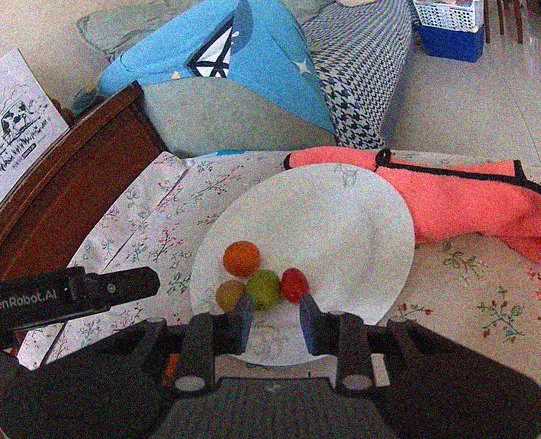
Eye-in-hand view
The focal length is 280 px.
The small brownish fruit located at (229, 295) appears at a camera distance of twenty-two centimetres.
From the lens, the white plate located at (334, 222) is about twenty-six centimetres away.
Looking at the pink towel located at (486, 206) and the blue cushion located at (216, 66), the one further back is the blue cushion.
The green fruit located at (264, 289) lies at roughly twenty-one centimetres from the camera.
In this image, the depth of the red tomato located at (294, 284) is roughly twenty-one centimetres.
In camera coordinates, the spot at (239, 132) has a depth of forty-three centimetres.
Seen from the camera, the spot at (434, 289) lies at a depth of eighteen centimetres.
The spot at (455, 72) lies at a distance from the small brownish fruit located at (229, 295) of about one hundred fifty-three centimetres.
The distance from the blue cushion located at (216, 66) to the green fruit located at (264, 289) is thirty centimetres.
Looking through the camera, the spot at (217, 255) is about twenty-eight centimetres away.
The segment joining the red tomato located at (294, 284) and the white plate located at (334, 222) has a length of eight centimetres.
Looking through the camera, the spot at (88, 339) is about twenty-eight centimetres away.
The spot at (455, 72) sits one hundred seven centimetres from the camera.
